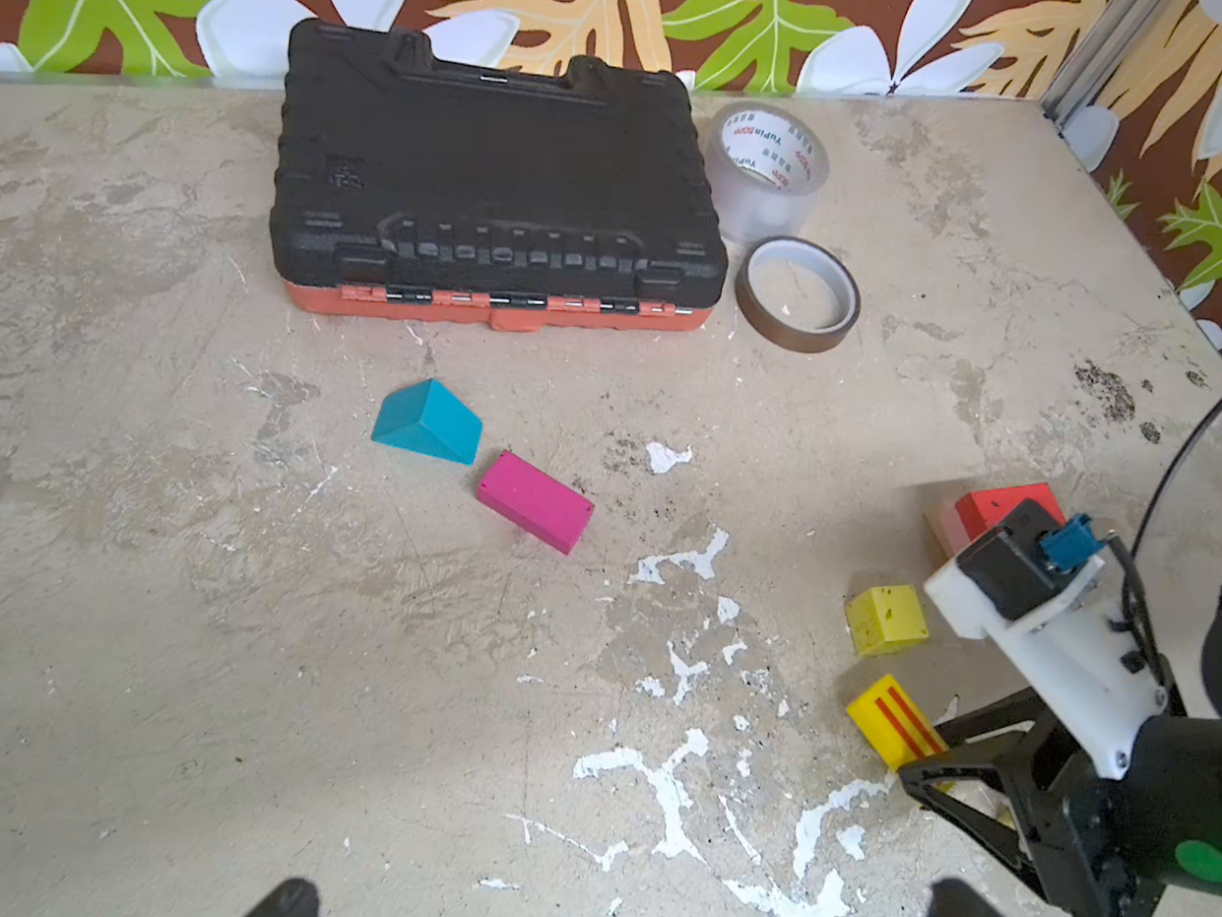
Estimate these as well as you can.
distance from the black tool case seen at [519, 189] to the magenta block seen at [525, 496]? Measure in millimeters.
The distance is about 178 mm.
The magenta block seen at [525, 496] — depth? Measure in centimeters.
The depth is 36.6 cm.
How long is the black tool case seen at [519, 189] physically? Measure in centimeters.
Around 25.7 cm, longest side.
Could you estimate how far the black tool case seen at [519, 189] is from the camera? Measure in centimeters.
I'd estimate 39.9 cm.
